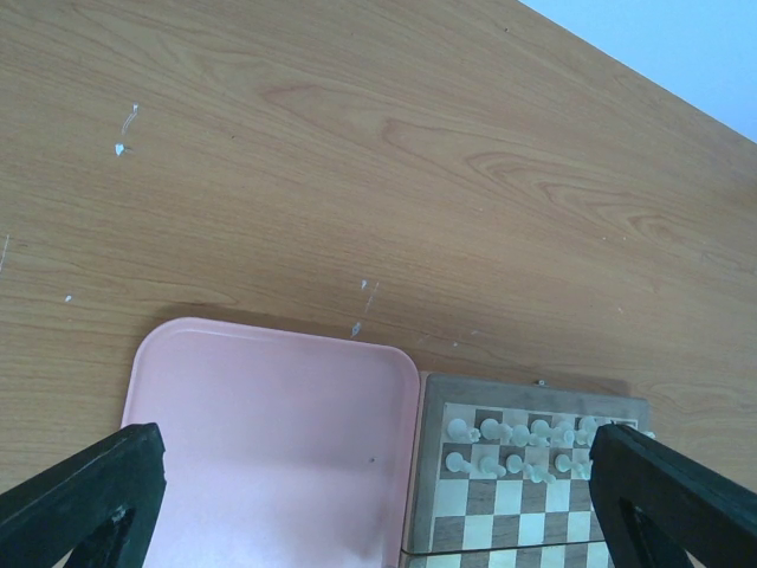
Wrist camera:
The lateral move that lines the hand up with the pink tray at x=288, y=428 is 6.8 centimetres left.
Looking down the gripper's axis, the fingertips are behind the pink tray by 20.2 centimetres.
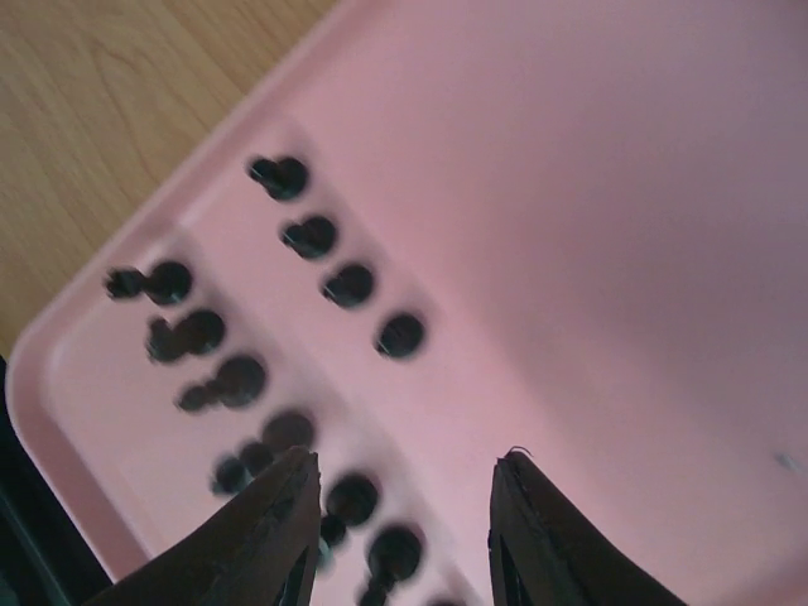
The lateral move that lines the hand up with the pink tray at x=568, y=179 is 4.8 centimetres right.
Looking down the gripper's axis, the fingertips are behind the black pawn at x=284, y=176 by 9.2 centimetres.
